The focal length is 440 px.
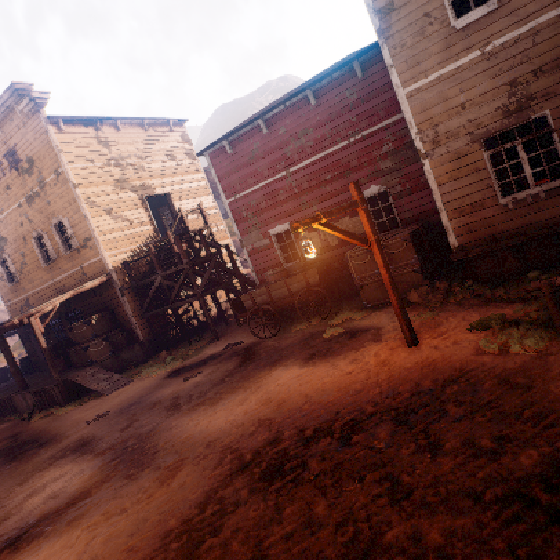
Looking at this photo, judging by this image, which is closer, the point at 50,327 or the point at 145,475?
the point at 145,475

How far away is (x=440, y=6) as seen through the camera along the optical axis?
9.13 m

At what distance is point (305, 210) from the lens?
15.7 metres

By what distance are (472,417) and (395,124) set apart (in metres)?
10.1

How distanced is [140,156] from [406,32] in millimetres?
15940

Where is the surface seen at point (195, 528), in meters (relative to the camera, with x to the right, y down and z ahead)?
(-1.02, 3.04, 5.53)

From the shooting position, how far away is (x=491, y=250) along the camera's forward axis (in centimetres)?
1008

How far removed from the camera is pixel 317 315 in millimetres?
14922

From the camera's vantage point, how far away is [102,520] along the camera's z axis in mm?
6738

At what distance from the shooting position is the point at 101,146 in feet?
67.9

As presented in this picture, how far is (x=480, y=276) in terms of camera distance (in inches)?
406

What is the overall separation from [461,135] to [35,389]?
1719 centimetres

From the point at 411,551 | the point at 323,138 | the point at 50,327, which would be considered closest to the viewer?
the point at 411,551

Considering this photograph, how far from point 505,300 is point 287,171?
356 inches

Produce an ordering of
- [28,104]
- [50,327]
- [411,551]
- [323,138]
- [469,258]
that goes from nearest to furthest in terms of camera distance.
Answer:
[411,551] < [469,258] < [323,138] < [28,104] < [50,327]

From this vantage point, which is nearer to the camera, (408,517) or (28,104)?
(408,517)

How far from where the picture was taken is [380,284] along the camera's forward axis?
41.5 ft

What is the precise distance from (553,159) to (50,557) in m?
11.3

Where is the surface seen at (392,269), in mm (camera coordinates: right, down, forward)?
(3219, -307, 12327)

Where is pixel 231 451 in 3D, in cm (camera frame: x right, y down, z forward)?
(-77, 279, 729)

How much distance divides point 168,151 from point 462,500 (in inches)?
904

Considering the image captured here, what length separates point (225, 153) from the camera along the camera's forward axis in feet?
55.3
